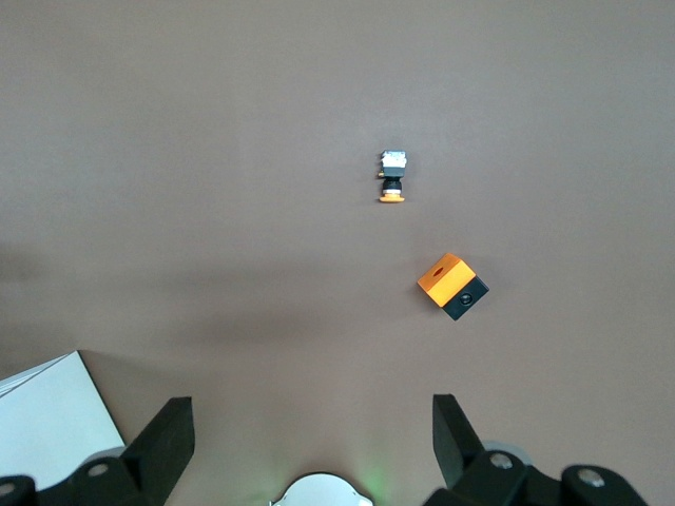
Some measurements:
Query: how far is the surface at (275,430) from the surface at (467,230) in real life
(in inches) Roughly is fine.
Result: 19
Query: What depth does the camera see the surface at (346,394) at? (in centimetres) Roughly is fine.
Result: 71
